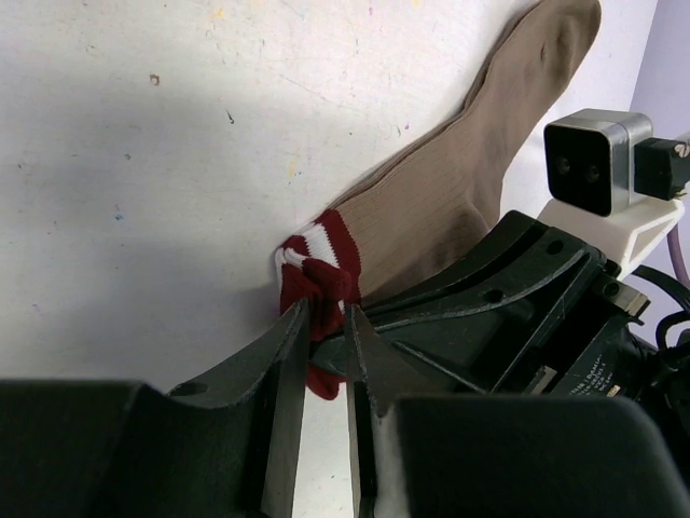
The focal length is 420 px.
Q1. What's the depth to the tan-brown ribbed sock at (x=431, y=205)? A rough figure will do. Write numbers in words.
A1. Nine inches.

Q2. What is the distance between the camera and pixel (x=311, y=103)? A rough figure will do. Write numbers in words.
A2. Six inches.

Q3. Give me the depth of pixel (x=183, y=355). A rough figure will do. Write numbers in words.
A3. Six inches.

Q4. Give an estimate of the distance between the tan-brown ribbed sock at (x=431, y=205) and pixel (x=455, y=338). A rough figure will do. Write numbers in words.
A4. Three inches.

Q5. Give me the depth of pixel (x=455, y=338). A rough figure will do. Write numbers in words.
A5. Seven inches.

